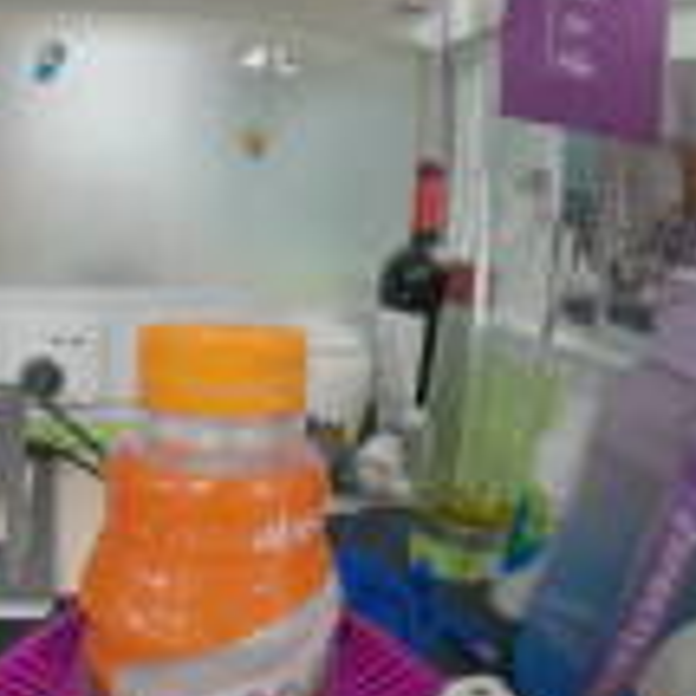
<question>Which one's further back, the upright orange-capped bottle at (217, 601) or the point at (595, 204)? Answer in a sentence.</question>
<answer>Comparing the point at (595, 204) and the upright orange-capped bottle at (217, 601), the more distant object is the point at (595, 204).</answer>
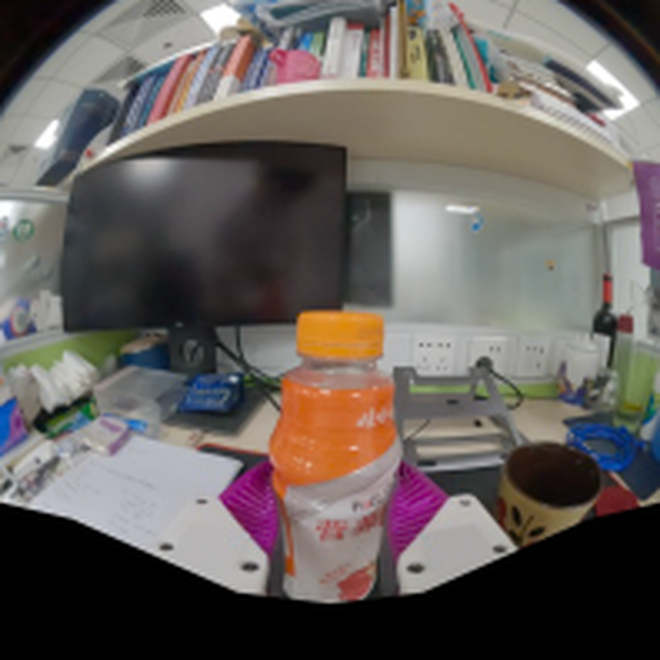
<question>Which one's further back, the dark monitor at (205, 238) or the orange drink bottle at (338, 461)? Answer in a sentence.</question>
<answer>Comparing the orange drink bottle at (338, 461) and the dark monitor at (205, 238), the more distant object is the dark monitor.</answer>
